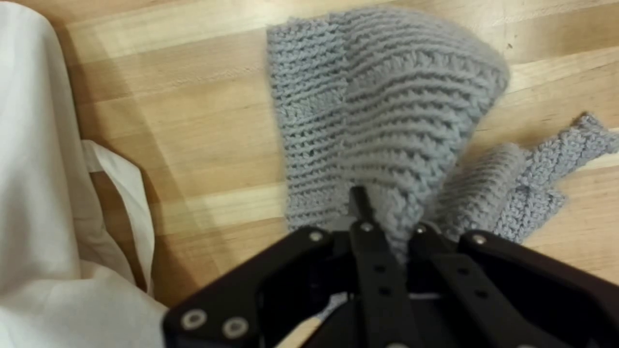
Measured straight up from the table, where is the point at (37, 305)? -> 7.6 cm
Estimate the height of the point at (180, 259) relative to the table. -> 0.0 cm
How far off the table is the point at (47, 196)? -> 5.2 cm
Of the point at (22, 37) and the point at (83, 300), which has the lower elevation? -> the point at (22, 37)
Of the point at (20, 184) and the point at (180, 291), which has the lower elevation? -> the point at (180, 291)
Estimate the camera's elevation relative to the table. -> 25.1 cm
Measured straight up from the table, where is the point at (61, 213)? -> 5.1 cm
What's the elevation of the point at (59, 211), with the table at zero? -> 5.2 cm
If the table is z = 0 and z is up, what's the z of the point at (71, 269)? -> 5.9 cm
